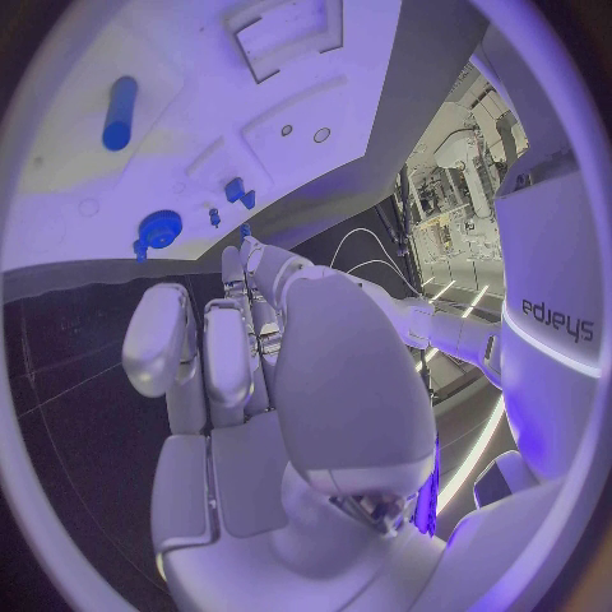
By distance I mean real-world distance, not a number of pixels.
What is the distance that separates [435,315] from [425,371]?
286mm

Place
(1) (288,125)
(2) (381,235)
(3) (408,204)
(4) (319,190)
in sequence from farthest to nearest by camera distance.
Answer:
(2) (381,235)
(3) (408,204)
(4) (319,190)
(1) (288,125)

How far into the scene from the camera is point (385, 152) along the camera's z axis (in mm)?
264

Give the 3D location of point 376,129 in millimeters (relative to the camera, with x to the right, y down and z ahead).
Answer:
(117, -215, 194)

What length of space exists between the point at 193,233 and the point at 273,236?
0.263m

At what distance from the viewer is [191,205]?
0.191m

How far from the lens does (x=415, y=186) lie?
2.349m

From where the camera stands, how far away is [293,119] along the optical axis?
139 mm

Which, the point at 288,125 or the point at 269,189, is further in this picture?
the point at 269,189

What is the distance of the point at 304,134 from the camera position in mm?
165

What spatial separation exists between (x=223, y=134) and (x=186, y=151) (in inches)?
1.47

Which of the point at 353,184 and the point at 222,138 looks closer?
the point at 222,138

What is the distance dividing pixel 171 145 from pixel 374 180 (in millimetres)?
441

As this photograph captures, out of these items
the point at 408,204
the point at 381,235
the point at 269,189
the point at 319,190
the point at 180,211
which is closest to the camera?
the point at 180,211

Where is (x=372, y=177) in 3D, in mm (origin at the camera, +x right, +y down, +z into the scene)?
(182, -254, 361)

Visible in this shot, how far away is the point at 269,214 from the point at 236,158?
7.43 inches

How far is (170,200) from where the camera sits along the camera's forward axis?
6.24 inches

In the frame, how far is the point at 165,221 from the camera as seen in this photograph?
169 millimetres

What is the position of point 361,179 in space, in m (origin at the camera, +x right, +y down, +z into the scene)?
(0.145, -0.237, 0.347)

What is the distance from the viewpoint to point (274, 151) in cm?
17.3

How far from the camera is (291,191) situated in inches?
11.48

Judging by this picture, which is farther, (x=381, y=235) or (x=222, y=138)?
(x=381, y=235)

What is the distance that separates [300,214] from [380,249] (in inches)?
17.17
